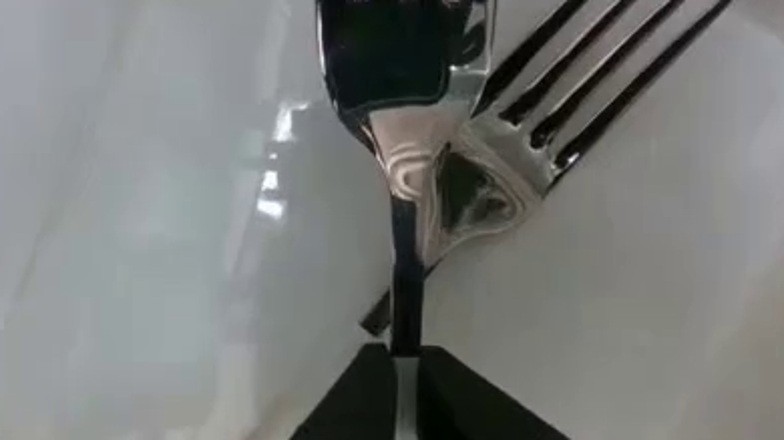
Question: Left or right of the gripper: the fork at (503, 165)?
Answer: Right, as far as I can tell.

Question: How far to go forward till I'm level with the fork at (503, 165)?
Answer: The fork at (503, 165): 14 mm.

